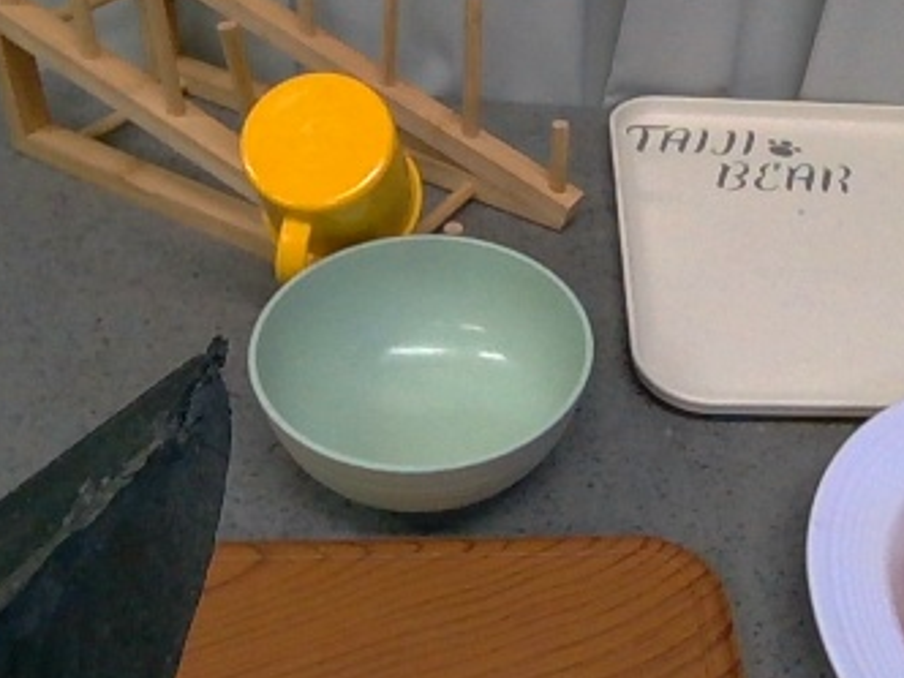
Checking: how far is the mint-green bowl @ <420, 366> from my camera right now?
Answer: The mint-green bowl @ <420, 366> sits about 0.490 meters away.
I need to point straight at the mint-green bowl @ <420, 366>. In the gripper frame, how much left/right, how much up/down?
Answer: The sideways and vertical offset from the gripper's axis to the mint-green bowl @ <420, 366> is 0.078 meters left and 0.243 meters down.
